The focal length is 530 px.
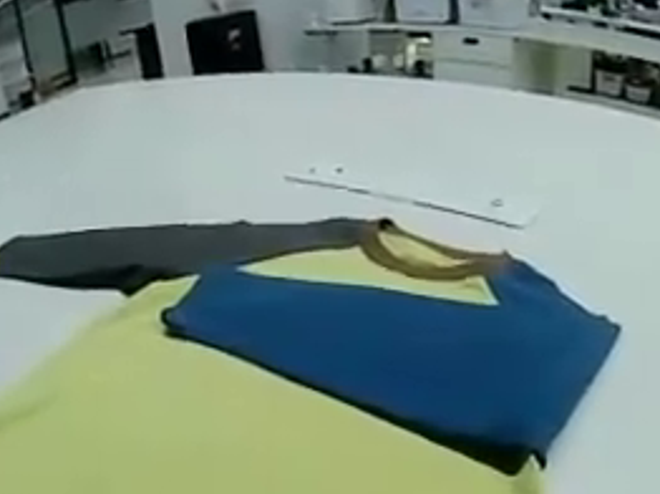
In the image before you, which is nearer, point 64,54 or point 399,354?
point 399,354

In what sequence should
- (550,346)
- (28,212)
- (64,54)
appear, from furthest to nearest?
(64,54) → (28,212) → (550,346)

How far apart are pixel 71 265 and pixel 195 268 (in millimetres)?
159

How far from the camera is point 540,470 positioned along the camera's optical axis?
24.0 cm

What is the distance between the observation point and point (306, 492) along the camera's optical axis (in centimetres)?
24.7

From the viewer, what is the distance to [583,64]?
4.03 meters

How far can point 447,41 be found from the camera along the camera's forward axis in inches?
90.03

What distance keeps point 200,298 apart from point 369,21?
2.54 meters

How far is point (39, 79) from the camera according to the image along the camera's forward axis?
4997mm

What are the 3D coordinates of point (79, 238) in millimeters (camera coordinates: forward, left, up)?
(569, 288, 20)

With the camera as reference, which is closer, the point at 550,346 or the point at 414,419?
the point at 414,419

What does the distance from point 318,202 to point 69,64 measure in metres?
5.72

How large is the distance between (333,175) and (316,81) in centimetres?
56.9

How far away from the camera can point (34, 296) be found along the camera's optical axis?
47.2cm

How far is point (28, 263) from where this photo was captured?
0.54 metres

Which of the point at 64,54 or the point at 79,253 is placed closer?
the point at 79,253

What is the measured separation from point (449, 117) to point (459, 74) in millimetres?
1673

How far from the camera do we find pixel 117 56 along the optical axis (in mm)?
5198

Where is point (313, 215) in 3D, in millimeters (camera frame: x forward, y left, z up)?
(540, 16, 32)

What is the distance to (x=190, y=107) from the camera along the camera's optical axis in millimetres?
1085

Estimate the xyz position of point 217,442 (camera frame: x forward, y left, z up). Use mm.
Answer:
(283, 64, -109)

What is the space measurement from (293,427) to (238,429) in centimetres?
3.3

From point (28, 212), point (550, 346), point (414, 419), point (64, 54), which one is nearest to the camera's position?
point (414, 419)
